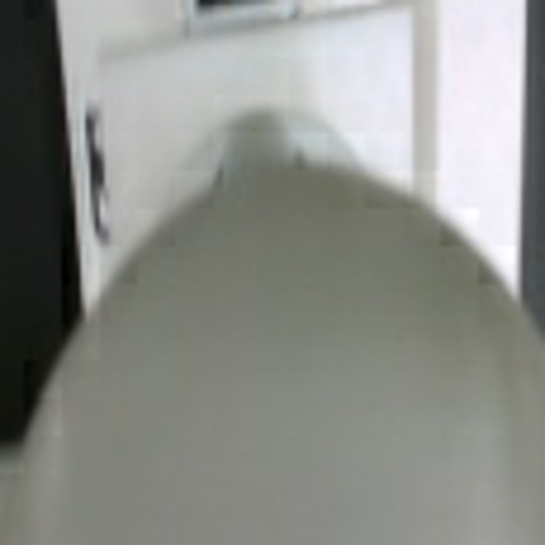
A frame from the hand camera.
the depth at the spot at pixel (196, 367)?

About 7.0 cm

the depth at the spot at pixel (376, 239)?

About 7.2 cm

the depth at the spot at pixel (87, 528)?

About 6.8 cm

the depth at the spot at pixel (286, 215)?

About 7.2 cm

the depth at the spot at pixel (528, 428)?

About 7.0 cm

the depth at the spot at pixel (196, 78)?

About 12.7 cm

